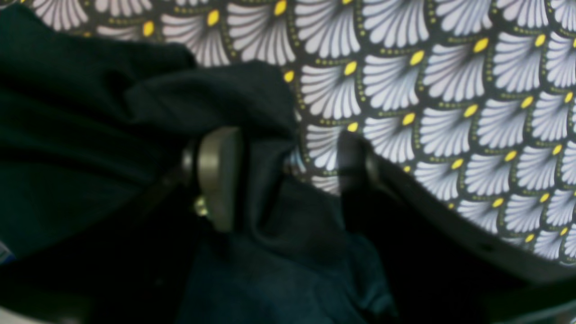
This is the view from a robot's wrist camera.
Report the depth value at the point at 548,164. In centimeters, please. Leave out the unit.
12.5

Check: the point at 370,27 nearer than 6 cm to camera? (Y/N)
N

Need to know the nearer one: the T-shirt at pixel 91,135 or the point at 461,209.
T-shirt at pixel 91,135

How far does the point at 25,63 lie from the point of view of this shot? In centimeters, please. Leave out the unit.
9.2

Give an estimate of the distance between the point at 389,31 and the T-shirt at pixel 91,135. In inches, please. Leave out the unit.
5.2

